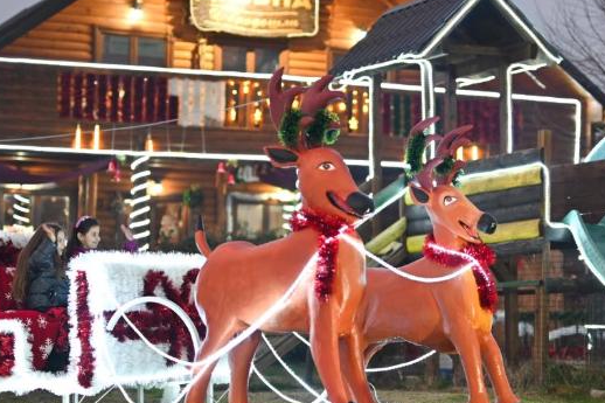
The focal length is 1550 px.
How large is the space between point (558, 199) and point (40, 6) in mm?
11857

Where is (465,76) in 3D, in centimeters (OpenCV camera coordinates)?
(192, -147, 1821)

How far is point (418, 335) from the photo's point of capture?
10513 mm

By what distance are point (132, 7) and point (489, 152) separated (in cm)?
699

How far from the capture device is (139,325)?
41.7 feet

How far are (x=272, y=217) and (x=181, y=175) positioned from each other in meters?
1.90

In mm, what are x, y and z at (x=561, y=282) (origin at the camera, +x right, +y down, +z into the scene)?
(2659, 829, 15840)

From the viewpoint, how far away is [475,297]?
407 inches

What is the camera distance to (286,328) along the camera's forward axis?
32.8 ft

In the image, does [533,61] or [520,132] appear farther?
[520,132]

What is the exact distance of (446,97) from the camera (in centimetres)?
1797

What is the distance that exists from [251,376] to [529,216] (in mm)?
4440

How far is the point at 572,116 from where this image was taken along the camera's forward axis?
98.9 ft

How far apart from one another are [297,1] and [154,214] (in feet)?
15.4

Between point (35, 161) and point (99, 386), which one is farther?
point (35, 161)

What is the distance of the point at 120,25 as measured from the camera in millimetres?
27954

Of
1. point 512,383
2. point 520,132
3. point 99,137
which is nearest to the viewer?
point 512,383

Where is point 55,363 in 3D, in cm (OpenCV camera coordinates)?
(-195, 129, 1244)

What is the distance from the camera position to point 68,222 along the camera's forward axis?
2901 cm

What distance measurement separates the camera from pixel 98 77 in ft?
85.4

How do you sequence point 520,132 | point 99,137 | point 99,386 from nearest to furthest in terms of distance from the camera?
1. point 99,386
2. point 99,137
3. point 520,132

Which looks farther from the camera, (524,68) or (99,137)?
(99,137)

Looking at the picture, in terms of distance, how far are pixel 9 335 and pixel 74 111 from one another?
13622 millimetres
